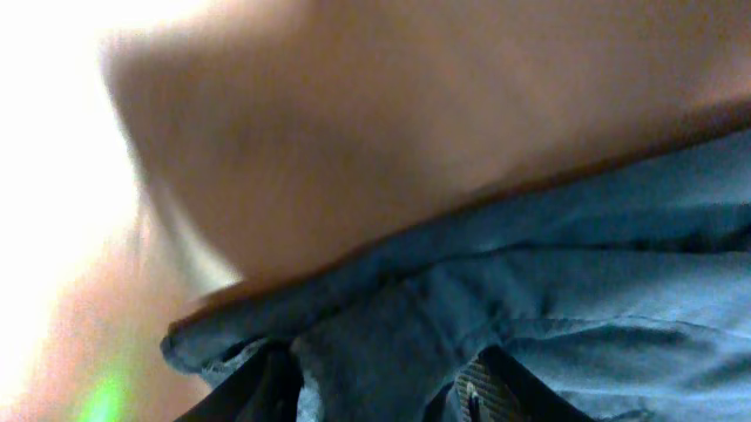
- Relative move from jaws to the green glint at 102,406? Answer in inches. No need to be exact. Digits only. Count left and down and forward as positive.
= 3, 1, 0
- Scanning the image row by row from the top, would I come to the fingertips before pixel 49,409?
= yes
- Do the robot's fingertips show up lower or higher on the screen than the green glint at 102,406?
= higher
